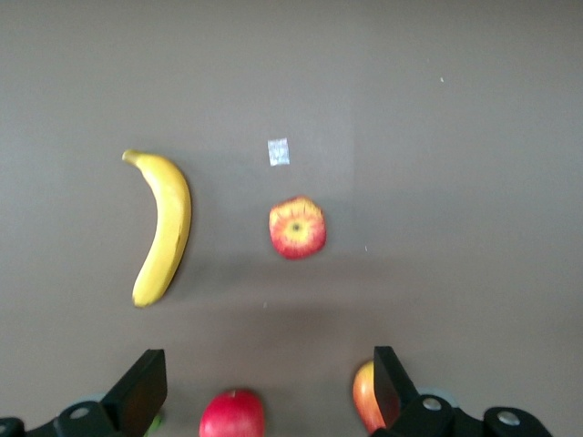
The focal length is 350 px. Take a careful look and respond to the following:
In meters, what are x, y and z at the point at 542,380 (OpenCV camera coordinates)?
(0.317, 0.202, 0.447)

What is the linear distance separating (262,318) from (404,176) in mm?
250

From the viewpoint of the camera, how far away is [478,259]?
0.436 metres

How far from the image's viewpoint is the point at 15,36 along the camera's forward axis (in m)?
0.426

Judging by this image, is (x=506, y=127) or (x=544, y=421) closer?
(x=506, y=127)

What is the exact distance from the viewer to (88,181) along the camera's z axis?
1.441 ft

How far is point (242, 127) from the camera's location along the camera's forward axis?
431 millimetres

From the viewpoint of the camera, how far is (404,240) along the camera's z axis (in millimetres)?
437

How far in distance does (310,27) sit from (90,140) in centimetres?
30.2

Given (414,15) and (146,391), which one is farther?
(414,15)

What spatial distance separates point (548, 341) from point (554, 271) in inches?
3.55

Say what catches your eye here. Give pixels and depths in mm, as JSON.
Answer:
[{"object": "mango-like fruit", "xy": [366, 407], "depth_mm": 408}, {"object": "apple", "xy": [296, 228], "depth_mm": 420}, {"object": "banana", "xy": [163, 228], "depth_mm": 410}, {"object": "crowned fruit", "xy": [234, 414], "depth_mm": 406}]

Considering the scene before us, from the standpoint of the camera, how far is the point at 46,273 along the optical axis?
450 mm

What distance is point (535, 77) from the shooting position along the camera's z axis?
41.7cm

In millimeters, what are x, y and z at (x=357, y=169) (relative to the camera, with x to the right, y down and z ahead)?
(77, -64, 432)

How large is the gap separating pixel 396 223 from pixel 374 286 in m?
0.083

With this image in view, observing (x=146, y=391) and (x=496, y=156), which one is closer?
(x=146, y=391)

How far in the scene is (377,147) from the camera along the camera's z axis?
429mm
